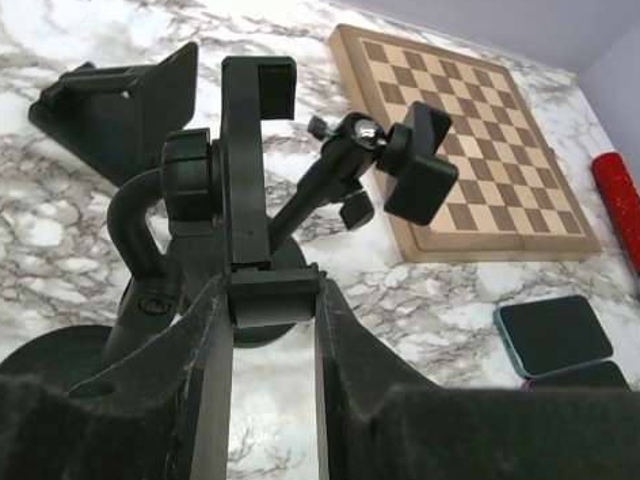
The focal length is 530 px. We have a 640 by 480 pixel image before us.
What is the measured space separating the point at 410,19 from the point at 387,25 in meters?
0.05

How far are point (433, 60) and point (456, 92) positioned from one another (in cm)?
5.3

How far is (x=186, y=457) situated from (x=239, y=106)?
4.00 inches

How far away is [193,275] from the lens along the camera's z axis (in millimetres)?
369

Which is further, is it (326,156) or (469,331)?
(469,331)

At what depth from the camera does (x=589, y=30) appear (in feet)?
2.75

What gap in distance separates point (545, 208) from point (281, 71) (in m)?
0.53

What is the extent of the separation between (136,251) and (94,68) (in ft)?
0.84

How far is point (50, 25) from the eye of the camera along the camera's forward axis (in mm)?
428

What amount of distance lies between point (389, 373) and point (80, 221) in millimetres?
332

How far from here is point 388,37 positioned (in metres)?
0.63

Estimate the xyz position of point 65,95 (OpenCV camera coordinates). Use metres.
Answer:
(-0.185, -0.105, 0.375)

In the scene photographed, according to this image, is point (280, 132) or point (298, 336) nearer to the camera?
point (298, 336)

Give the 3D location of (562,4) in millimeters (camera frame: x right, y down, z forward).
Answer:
(355, -345, 776)

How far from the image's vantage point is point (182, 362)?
0.09 m

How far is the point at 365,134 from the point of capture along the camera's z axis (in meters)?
0.27

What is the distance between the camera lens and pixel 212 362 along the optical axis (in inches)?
3.83

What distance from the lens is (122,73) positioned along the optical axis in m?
0.34

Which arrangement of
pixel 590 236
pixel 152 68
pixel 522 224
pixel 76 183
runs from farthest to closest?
pixel 590 236 → pixel 522 224 → pixel 76 183 → pixel 152 68

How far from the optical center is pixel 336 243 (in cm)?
46.8

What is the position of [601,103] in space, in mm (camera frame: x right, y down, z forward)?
(477, -232, 906)

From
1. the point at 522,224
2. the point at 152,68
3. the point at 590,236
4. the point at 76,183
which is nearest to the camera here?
the point at 152,68

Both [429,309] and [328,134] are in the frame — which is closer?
[328,134]
